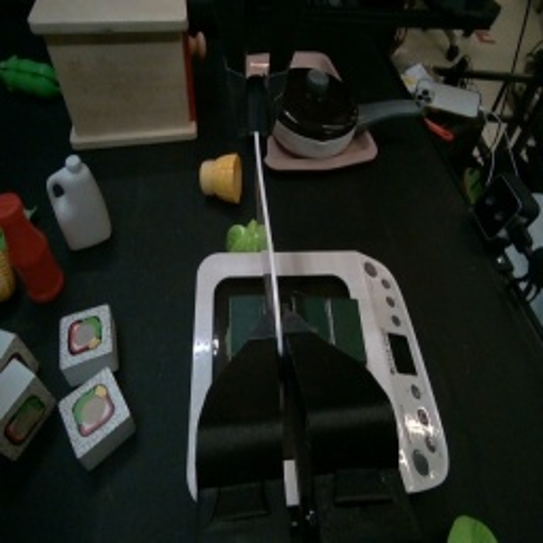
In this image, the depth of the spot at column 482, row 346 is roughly 28.4 centimeters.
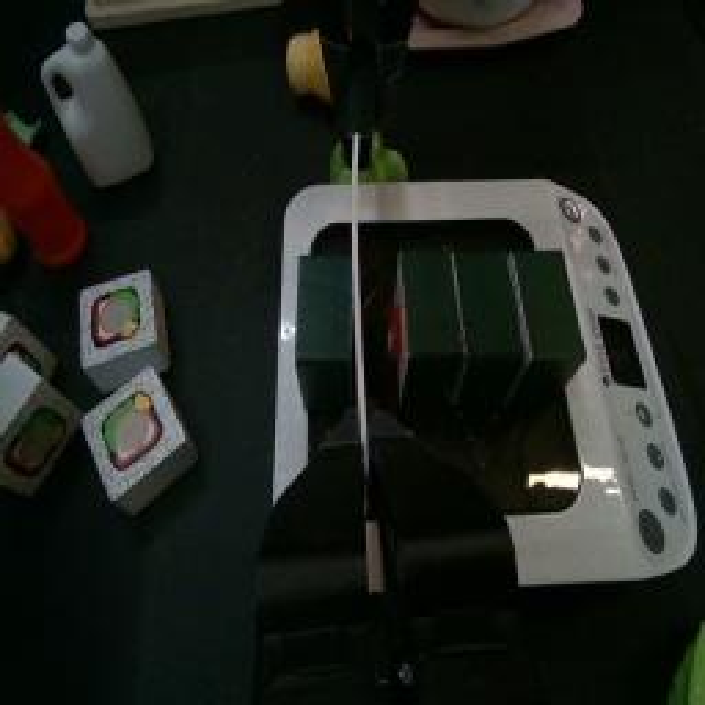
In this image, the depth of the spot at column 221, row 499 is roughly 19.7 centimeters.
